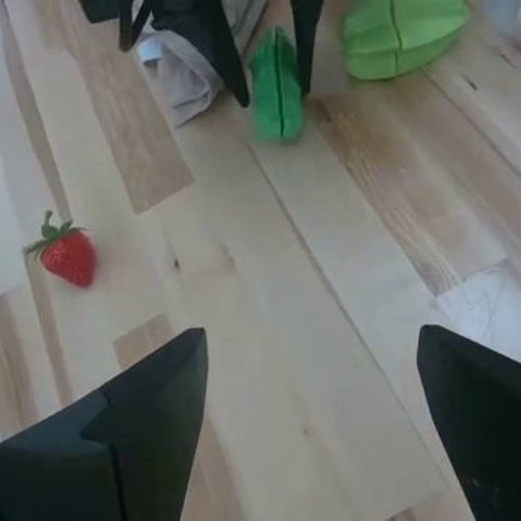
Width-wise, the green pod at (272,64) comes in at 2.8 centimeters.
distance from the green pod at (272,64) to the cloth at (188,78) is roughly 6.8 centimeters
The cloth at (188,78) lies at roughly 33.4 centimeters from the camera.
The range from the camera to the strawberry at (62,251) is 29.2 centimeters.
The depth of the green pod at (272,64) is 30.1 centimeters.
